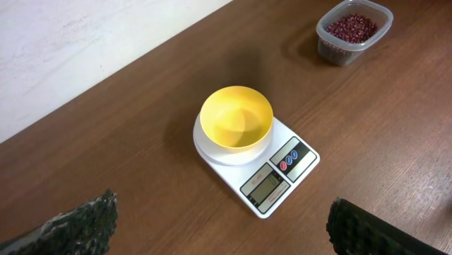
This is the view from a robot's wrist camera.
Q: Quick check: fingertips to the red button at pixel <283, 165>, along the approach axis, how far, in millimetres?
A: Approx. 256 mm.
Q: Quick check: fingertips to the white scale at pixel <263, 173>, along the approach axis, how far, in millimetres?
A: Approx. 245 mm.
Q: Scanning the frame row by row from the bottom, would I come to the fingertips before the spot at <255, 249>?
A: No.
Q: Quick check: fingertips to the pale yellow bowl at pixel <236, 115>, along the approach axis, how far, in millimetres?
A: Approx. 321 mm.
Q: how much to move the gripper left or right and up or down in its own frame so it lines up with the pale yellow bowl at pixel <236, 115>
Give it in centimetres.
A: 1.8 cm to the right, 9.5 cm down.
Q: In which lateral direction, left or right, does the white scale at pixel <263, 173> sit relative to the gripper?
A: Right.
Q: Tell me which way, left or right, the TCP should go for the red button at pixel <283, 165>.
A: Right.
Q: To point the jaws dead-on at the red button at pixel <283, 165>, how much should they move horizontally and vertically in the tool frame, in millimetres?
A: 98 mm to the right, 159 mm down.
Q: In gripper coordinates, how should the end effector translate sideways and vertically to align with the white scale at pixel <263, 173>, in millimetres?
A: 62 mm to the right, 167 mm down.
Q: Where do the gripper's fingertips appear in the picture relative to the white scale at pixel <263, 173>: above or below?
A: Below.
